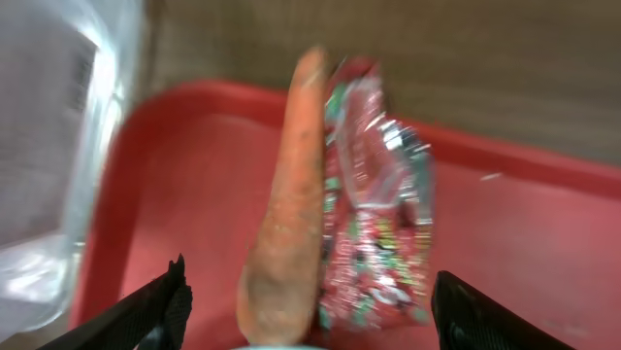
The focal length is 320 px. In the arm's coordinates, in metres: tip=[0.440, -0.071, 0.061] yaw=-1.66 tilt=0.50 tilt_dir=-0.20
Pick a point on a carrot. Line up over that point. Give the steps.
Carrot: pixel (278, 280)
Going straight down, the gripper lands at: (303, 258)
Error right in the picture ~ -0.010 m
Error up in the picture ~ -0.008 m
Picture right, in the arm's axes = (cos(yaw), sin(yaw)) = (cos(-1.66), sin(-1.66)) = (-0.089, -0.996)
Picture up, in the arm's axes = (-sin(yaw), cos(yaw)) = (0.996, -0.089)
Move = error right * picture right + error up * picture up = -0.010 * (-0.089, -0.996) + (-0.008) * (0.996, -0.089) = (-0.007, 0.011) m
Goal = tip + move = (0.440, -0.071) + (-0.007, 0.011) = (0.433, -0.060) m
Length of the move = sqrt((-0.007)**2 + 0.011**2) = 0.013 m
Lined up to begin with (within 0.02 m)? 0.013 < 0.02, so yes
